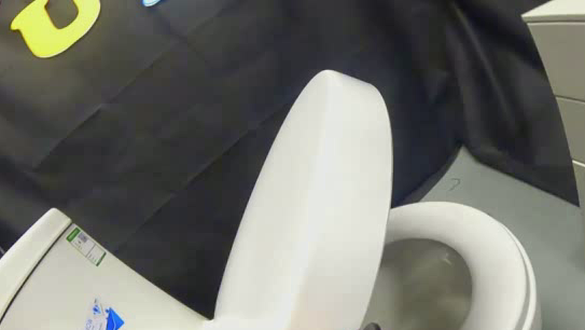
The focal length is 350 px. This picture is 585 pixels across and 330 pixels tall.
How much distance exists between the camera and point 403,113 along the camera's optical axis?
1.079 metres

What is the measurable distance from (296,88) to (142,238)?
667mm

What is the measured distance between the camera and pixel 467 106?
1015 millimetres

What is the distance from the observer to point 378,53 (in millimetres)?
1029

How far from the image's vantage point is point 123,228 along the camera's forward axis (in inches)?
37.34

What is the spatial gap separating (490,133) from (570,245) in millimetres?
567

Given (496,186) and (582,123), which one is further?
(496,186)

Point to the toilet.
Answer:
(274,299)

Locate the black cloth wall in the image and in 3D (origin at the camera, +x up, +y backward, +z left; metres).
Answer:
(123,118), at (0.159, -0.920, 0.488)

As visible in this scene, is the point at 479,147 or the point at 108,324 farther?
the point at 479,147

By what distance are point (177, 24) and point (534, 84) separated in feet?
3.444

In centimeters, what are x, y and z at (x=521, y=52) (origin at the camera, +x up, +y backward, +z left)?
(38.7, -79.4, -61.6)

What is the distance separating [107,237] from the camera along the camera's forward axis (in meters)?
0.940

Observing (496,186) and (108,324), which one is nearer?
(108,324)

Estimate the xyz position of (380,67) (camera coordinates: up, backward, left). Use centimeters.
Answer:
(35.3, -103.6, -26.0)

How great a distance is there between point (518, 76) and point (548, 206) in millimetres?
477

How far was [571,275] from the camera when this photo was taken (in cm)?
46.6

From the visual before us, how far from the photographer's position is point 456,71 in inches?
39.51

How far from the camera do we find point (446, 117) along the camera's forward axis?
1100 mm
